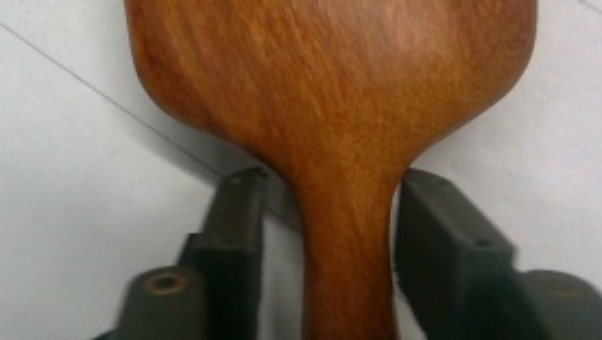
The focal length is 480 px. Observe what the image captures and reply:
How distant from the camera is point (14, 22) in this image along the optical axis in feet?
0.423

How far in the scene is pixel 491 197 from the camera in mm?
124

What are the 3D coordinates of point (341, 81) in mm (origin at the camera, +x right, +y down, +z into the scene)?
(7, -14, 78)

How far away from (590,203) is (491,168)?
27 millimetres

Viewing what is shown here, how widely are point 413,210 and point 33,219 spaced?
9.7 cm

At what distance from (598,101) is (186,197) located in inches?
4.40

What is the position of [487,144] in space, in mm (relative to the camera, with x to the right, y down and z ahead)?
(49, -7, 126)

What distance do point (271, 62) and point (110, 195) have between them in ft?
0.223

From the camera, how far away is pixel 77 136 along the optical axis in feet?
0.409

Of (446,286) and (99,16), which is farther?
(99,16)

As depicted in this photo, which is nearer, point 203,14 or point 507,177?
point 203,14

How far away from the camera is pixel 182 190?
4.85 inches

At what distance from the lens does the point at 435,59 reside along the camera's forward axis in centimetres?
7.9

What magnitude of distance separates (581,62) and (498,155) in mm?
35

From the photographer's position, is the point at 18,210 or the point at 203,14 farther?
the point at 18,210

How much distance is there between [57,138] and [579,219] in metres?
0.138

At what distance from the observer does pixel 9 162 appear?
0.124 metres

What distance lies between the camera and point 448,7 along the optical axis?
0.078 m

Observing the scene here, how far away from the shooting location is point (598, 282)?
0.121 m

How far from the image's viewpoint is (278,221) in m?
0.106

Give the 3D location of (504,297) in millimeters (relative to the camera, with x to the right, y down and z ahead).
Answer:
(29, 18, 68)
